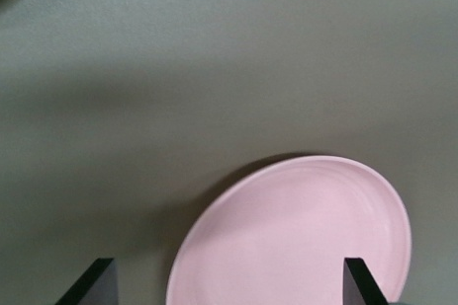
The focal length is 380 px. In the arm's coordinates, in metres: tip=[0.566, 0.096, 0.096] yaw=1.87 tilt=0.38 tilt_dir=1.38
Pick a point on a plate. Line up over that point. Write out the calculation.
Plate: at (255, 287)
Spot straight below the gripper: (188, 177)
Offset right in the picture ≈ 0.045 m
Offset up in the picture ≈ -0.099 m
Picture right, in the arm's axes = (cos(yaw), sin(yaw)) = (cos(1.87), sin(1.87)) = (-0.295, 0.956)
Picture up, in the arm's axes = (-sin(yaw), cos(yaw)) = (-0.956, -0.295)
Move = offset right * picture right + offset up * picture up = 0.045 * (-0.295, 0.956) + (-0.099) * (-0.956, -0.295) = (0.081, 0.072) m
Goal = tip + move = (0.566, 0.096) + (0.081, 0.072) = (0.647, 0.168) m
Distance to move = sqrt(0.081^2 + 0.072^2) = 0.108 m
Lined up already (within 0.02 m)? 0.108 >= 0.02, so no
